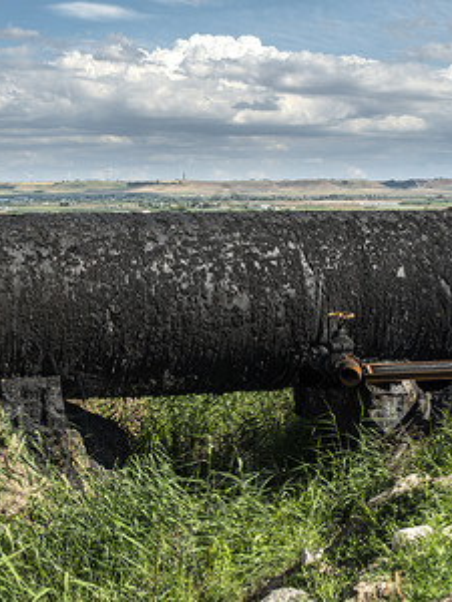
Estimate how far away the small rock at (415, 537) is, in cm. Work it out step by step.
Opposite edges: (392, 541), (432, 528)
Physical size ≈ 19.1 cm
Apparent size = √((432 − 392)² + (541 − 528)²) = 42 px
Focal length ≈ 810 px
Distance = focal length × physical size ÷ apparent size = 810 × 19.1 ÷ 42 = 368.4 cm
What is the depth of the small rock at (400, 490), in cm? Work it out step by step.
Opposite edges: (368, 504), (430, 476)
Physical size ≈ 37.7 cm
Apparent size = √((430 − 368)² + (504 − 476)²) = 68 px
Distance = focal length × physical size ÷ apparent size = 810 × 37.7 ÷ 68 = 449.1 cm
